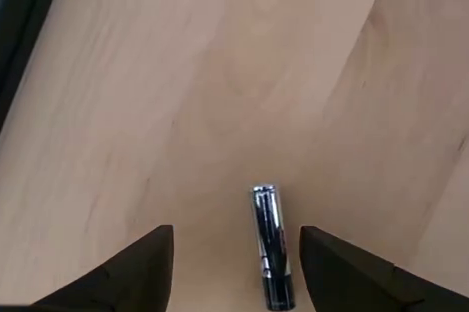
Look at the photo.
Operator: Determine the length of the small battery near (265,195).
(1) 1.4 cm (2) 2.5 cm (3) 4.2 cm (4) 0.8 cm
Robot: (3)
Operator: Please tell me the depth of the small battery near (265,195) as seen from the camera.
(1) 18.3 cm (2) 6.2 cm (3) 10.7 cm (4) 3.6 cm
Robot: (3)
